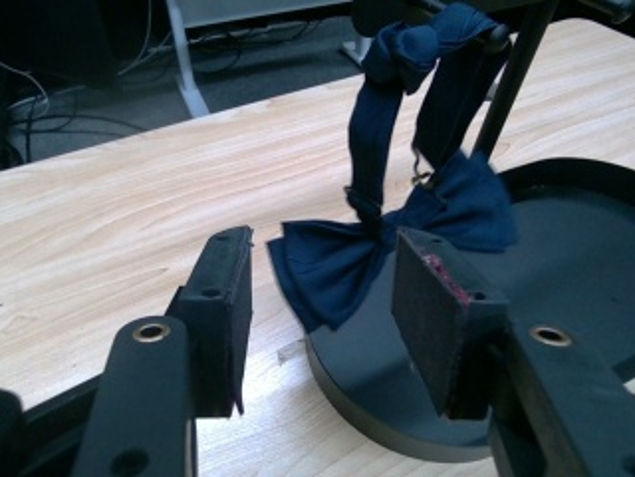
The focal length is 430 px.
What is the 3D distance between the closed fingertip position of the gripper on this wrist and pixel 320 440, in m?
0.16

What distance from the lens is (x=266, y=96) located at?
164.5 cm

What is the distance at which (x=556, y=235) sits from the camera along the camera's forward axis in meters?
0.34

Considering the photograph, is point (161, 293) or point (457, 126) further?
point (161, 293)

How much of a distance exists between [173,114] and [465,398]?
1.64m

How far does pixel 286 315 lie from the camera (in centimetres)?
28.5

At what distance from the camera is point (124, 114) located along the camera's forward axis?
1.53 metres

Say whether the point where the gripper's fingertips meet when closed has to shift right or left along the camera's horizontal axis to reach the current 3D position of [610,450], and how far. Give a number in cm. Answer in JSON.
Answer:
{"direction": "right", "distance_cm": 3.2}

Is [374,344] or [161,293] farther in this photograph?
[161,293]

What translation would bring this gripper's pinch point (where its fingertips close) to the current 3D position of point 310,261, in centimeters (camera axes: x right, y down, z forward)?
(-0.3, 0.2, 7.2)

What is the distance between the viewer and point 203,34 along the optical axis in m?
1.87

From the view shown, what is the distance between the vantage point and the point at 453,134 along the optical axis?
0.17 metres

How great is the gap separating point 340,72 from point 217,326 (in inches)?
72.79

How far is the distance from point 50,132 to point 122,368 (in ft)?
5.61

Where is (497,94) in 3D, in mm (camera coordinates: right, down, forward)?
(102, -82, 254)

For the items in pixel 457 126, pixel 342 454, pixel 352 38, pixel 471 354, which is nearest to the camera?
pixel 471 354

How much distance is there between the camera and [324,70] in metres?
1.79

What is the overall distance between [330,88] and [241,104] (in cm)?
121.8

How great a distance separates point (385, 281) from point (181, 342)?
24.7cm

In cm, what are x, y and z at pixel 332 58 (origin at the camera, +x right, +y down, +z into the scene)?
(6.0, -77.0, 185.6)

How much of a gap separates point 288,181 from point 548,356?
31.9 cm

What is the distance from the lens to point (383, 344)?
0.890 feet

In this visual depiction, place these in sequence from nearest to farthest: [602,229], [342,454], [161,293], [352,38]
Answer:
1. [342,454]
2. [161,293]
3. [602,229]
4. [352,38]

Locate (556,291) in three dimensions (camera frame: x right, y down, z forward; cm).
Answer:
(16.1, 3.6, 30.4)

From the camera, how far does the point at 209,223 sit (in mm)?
336

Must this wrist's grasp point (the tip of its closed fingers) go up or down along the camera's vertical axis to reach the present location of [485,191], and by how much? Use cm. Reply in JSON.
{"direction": "up", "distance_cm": 2.7}
